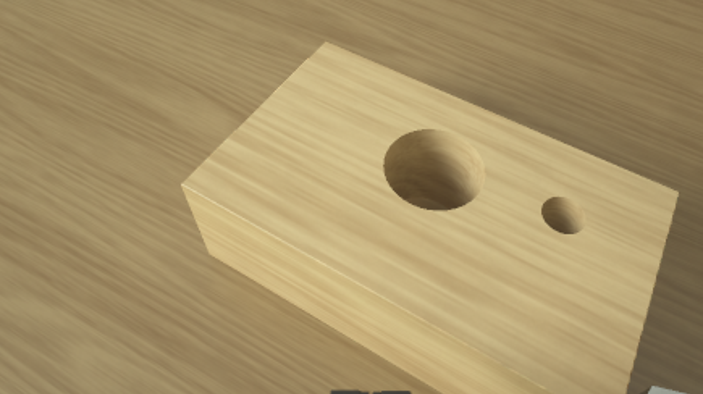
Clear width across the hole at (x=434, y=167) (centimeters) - 4.3 cm
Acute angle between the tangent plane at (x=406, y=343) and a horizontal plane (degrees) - 90 deg
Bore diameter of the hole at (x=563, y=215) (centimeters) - 1.8 cm
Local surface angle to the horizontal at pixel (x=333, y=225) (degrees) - 0 deg
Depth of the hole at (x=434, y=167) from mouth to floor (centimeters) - 5.5 cm
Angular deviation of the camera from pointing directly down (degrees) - 34 deg
